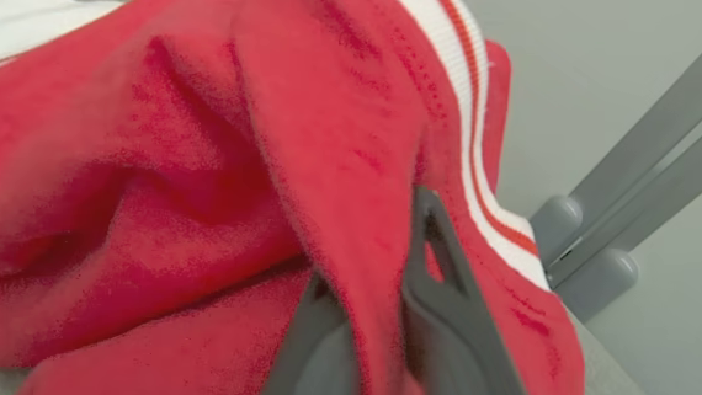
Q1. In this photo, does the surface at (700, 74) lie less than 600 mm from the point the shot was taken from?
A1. yep

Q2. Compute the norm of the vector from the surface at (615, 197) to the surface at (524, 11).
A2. 182 mm

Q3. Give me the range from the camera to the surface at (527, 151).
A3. 567 mm

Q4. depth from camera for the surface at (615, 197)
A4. 527 mm

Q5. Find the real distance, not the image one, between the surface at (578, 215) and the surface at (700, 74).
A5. 165 mm

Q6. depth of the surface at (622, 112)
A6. 496 mm

